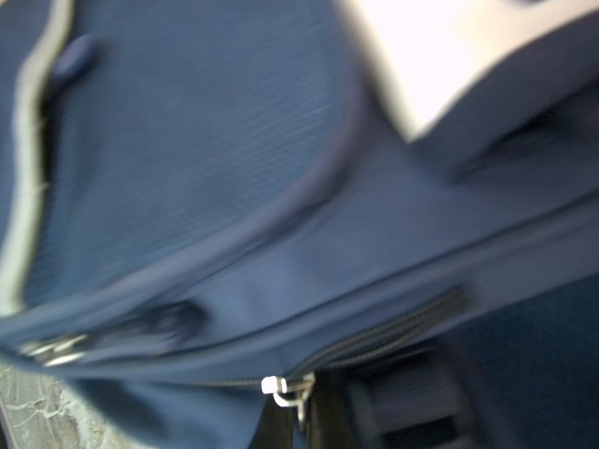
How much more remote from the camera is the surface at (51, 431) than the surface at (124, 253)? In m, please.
Roughly 0.166 m.

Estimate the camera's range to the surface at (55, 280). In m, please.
Roughly 0.070 m.

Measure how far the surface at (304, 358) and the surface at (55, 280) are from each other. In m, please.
Roughly 0.075 m.

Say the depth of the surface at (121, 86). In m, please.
Roughly 0.086 m.

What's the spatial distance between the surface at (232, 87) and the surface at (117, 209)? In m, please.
Roughly 0.046 m.

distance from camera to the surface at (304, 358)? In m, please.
Roughly 0.080 m.

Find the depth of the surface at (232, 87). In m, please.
Roughly 0.069 m.

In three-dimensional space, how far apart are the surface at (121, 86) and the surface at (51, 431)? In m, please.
Roughly 0.314 m.

